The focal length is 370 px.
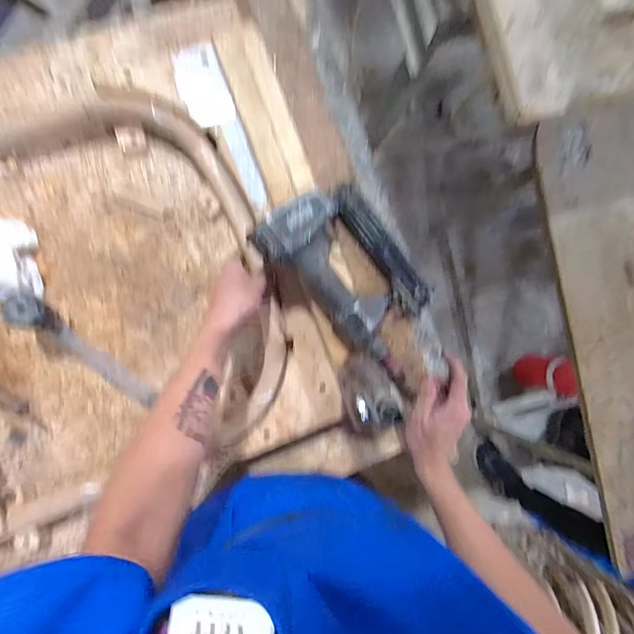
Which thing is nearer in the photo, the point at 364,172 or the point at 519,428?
the point at 364,172

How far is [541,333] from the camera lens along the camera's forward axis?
1542mm

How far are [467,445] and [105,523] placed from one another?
150.6 cm

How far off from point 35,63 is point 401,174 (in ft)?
3.904

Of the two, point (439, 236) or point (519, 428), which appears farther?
point (519, 428)

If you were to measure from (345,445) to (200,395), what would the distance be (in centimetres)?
31.5

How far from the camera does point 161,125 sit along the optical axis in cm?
54.4

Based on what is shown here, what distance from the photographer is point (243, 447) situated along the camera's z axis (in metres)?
0.554

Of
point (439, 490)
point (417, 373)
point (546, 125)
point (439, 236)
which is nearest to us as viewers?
point (439, 490)

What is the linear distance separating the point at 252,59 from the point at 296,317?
0.368 metres

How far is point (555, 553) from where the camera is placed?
1.365 meters

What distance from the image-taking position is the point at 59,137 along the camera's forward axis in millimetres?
546

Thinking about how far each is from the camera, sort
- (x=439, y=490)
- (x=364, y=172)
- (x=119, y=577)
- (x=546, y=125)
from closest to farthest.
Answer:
(x=119, y=577)
(x=439, y=490)
(x=364, y=172)
(x=546, y=125)

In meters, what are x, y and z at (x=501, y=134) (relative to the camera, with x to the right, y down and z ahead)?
(0.795, -0.786, 1.611)

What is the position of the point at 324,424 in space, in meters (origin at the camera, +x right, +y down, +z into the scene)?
(0.011, 0.165, 0.572)

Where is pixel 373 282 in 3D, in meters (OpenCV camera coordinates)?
(0.082, -0.049, 0.538)

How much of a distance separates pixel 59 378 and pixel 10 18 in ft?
4.394

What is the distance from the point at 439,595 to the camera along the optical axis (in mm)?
250

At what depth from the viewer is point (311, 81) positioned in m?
0.537

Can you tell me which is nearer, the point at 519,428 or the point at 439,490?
the point at 439,490

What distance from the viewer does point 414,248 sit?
153.2 centimetres

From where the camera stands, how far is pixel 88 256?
0.568m

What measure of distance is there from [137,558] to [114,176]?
52.2cm
